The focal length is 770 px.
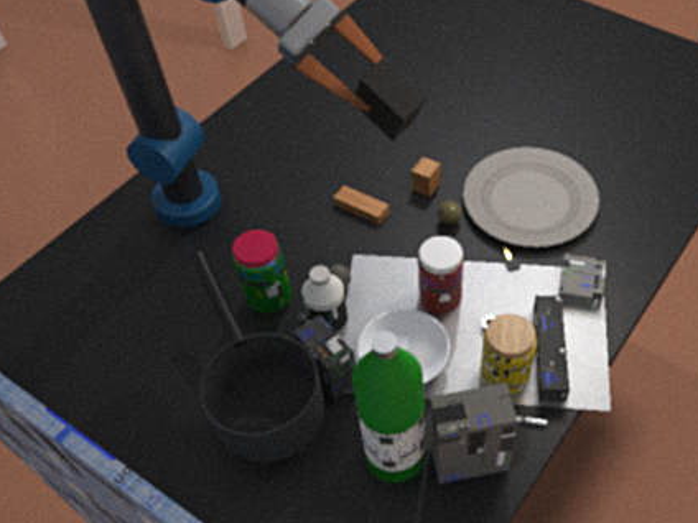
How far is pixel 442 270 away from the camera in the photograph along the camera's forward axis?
3.914 feet

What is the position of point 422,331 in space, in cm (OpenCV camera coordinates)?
(11.9, 11.5, 125.3)

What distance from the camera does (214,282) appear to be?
123.1 centimetres

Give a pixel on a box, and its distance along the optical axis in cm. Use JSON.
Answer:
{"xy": [471, 431], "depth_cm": 98.4}

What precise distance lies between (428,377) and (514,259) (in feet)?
0.965

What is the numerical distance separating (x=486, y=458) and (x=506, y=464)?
0.160 feet

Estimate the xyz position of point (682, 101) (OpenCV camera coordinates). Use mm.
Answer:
(697, -338, 1571)

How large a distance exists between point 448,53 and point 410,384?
1.013 m

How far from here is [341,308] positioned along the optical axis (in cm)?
123.2

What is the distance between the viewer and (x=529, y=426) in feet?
3.749

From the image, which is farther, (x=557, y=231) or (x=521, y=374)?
(x=557, y=231)

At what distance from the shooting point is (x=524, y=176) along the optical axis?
1.467 meters

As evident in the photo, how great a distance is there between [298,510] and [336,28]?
0.677 metres

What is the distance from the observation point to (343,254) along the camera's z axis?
1390mm

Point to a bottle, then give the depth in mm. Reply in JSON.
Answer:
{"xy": [390, 408], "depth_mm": 933}

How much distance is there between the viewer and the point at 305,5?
106.0cm

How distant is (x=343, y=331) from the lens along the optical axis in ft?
4.188

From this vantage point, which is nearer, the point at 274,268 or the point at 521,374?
the point at 521,374
